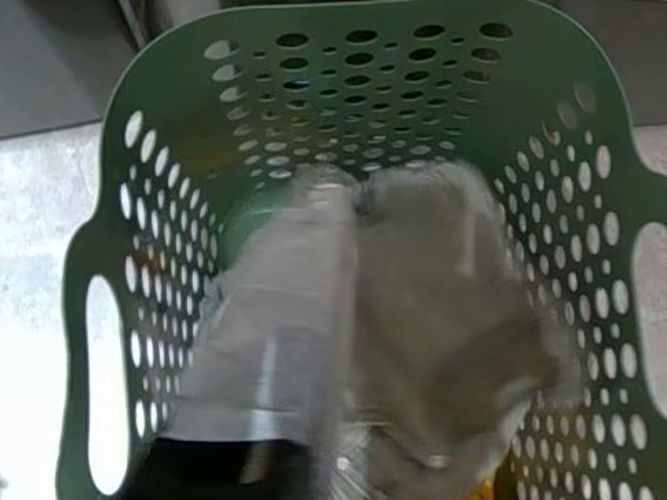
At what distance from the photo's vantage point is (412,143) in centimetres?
69.6

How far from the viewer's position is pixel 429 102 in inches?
24.75

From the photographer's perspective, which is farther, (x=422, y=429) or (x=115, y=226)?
(x=422, y=429)

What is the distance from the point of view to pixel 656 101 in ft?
2.410

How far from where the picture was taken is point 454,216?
0.627 m

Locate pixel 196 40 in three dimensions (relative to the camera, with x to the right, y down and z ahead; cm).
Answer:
(-7.4, -11.6, 50.9)

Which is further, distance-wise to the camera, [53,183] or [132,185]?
[53,183]

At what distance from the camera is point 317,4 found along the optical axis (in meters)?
0.495

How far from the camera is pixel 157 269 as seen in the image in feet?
1.802

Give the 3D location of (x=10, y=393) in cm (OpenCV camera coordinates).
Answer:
(-25.7, 11.5, 76.1)

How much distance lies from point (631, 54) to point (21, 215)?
51.4cm

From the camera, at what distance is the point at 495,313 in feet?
2.028

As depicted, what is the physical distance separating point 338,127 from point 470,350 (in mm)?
188

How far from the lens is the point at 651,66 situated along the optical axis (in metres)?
0.639

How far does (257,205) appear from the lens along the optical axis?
29.76 inches

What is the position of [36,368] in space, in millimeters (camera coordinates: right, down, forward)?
(-238, 96, 765)

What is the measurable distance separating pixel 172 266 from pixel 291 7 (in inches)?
7.32

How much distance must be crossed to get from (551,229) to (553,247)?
0.013m

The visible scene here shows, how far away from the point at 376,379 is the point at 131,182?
219mm

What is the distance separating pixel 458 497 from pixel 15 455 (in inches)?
13.97
